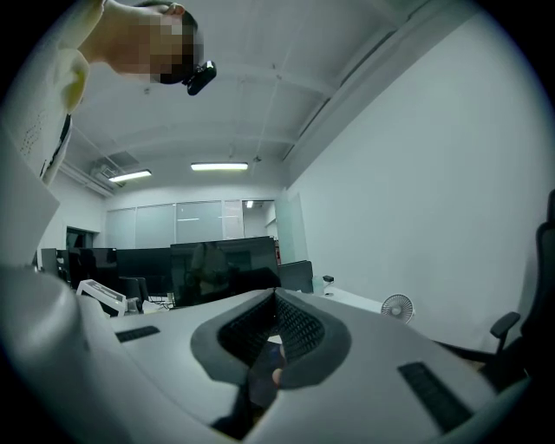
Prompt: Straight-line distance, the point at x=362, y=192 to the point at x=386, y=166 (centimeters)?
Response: About 37.9 cm

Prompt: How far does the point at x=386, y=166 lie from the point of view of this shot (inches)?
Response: About 38.5 in

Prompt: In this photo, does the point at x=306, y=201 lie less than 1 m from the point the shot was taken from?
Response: No

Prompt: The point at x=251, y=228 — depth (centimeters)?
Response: About 367.9 cm

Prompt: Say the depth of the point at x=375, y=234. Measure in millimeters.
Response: About 1176 mm

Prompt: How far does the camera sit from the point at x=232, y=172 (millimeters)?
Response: About 3257 mm

